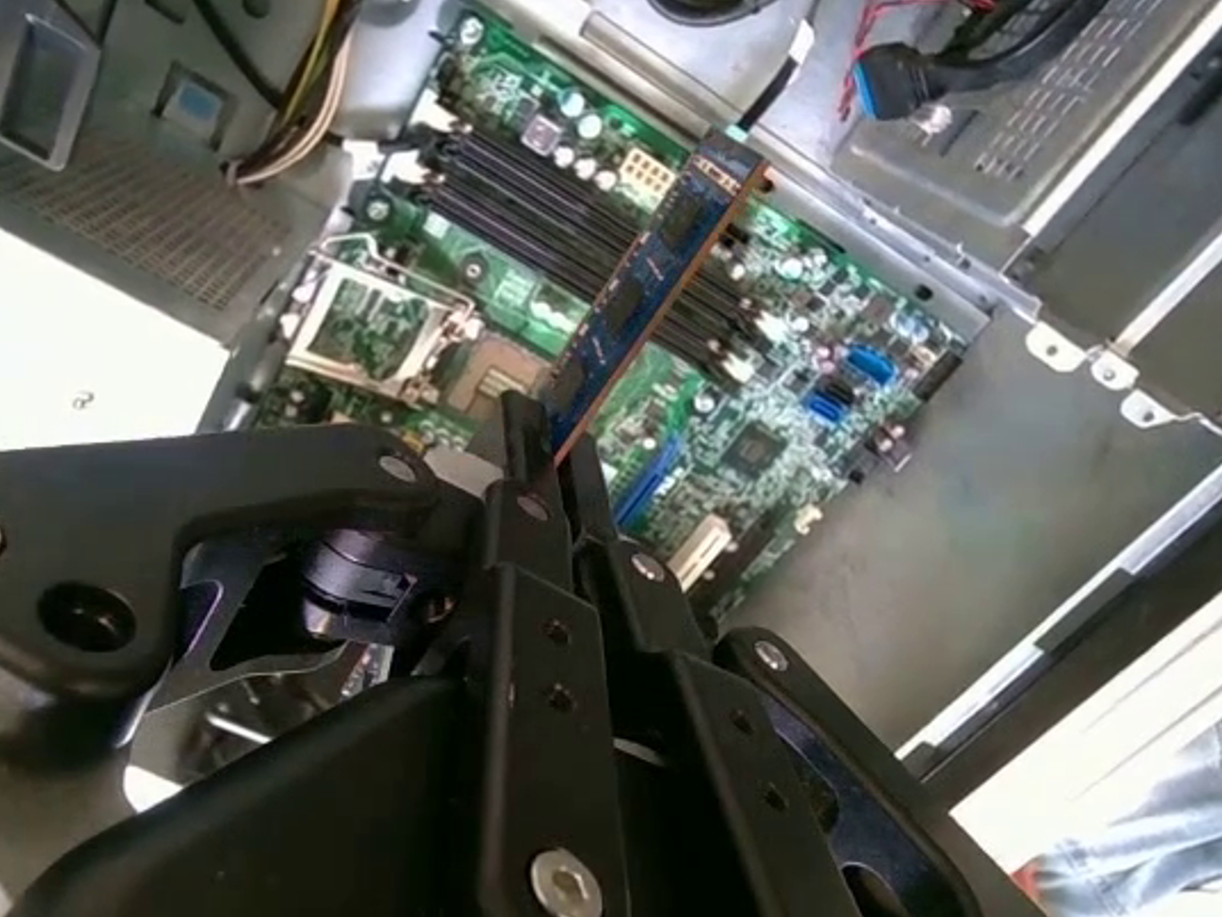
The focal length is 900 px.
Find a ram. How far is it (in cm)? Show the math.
Pixel: (648, 283)
Edge pixels: (552, 423), (740, 146)
Span in the image = sqrt((740 - 552)^2 + (423 - 146)^2) = 335 px
Real span ≈ 5.4 cm
Depth = focal length * real span / span in the image = 900 * 5.4 / 335 = 14.5 cm
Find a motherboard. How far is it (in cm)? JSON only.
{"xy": [774, 398], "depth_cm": 38.5}
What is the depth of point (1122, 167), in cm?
34.5
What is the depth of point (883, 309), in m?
0.362
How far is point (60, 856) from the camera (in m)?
0.060
